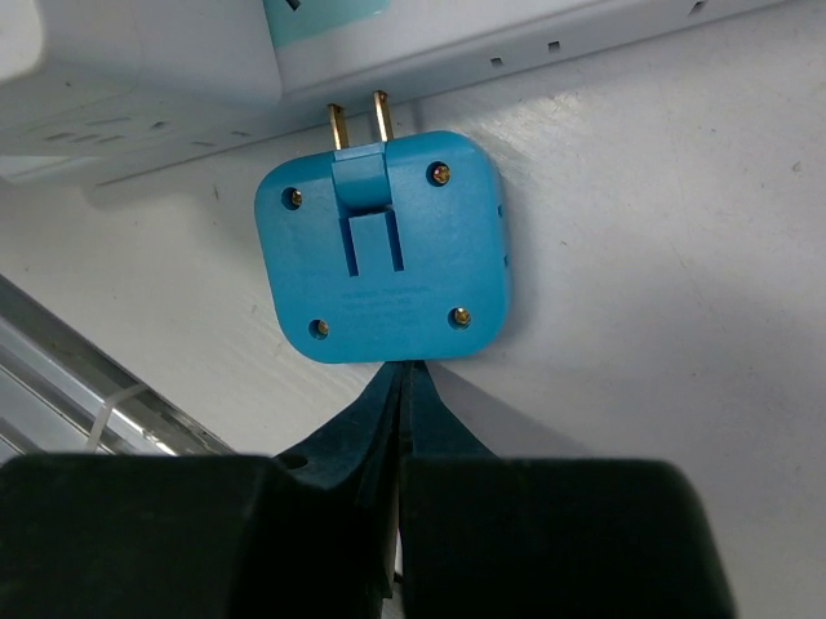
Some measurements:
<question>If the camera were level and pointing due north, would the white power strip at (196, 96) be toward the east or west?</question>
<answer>west</answer>
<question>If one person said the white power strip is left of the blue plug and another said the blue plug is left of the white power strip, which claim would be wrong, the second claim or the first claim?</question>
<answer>the second claim</answer>
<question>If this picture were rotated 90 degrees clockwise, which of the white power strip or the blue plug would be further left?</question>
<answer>the blue plug</answer>
